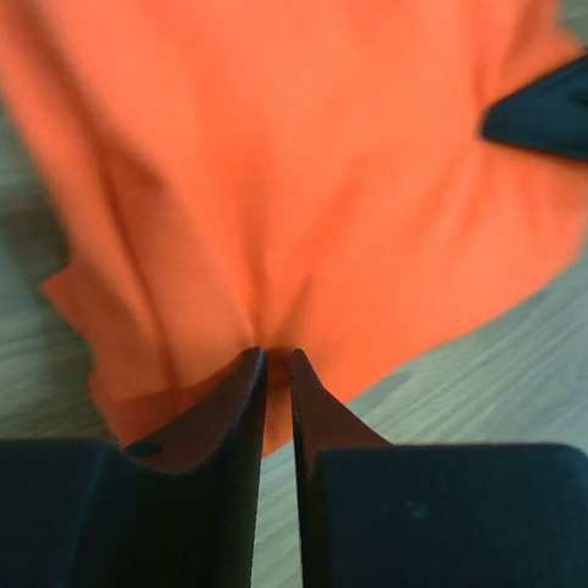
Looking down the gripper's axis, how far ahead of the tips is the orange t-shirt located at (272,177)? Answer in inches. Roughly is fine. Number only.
2
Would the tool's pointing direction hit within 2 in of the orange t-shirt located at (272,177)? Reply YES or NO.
YES
